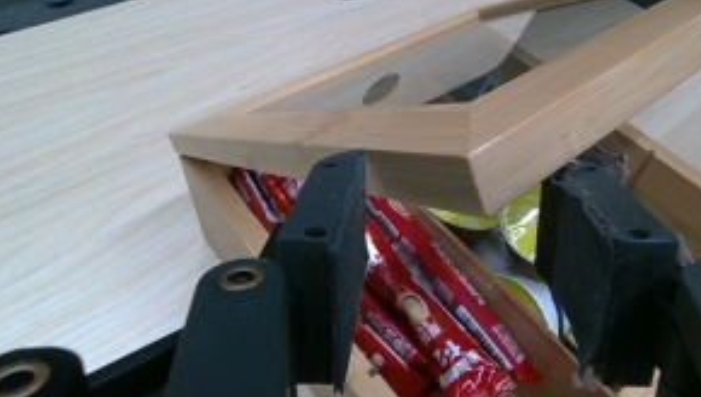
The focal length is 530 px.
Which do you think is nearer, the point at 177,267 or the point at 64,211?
the point at 177,267

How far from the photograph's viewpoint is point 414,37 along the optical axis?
1.151 feet

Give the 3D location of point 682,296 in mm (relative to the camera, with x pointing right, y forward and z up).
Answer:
(42, 62, -12)

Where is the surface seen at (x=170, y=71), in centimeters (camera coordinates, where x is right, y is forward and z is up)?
(-14.4, 43.9, 10.3)

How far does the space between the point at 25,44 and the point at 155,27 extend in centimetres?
10.1

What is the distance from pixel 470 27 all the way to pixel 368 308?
217 millimetres

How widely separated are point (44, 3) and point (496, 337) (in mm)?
1803

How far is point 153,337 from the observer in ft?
0.98

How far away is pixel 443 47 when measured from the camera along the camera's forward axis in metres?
0.32

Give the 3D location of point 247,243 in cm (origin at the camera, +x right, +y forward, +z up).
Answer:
(-4.5, 24.6, -2.0)

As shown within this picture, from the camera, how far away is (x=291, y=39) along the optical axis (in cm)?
47.2

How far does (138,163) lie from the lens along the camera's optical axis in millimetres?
375

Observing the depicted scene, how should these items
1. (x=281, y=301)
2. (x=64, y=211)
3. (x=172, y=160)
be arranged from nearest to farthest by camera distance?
(x=281, y=301) → (x=64, y=211) → (x=172, y=160)

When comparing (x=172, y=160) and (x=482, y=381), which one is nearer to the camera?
(x=482, y=381)

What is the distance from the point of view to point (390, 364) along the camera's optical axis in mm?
221

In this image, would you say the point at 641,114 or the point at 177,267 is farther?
the point at 641,114

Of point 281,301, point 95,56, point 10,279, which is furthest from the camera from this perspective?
point 95,56

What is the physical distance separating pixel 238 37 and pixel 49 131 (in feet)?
0.55

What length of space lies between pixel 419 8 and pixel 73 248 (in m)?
0.37

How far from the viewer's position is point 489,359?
0.21m

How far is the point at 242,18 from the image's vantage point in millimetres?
492

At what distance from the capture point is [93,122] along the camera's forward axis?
39.9 centimetres

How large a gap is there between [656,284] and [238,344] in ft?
0.18
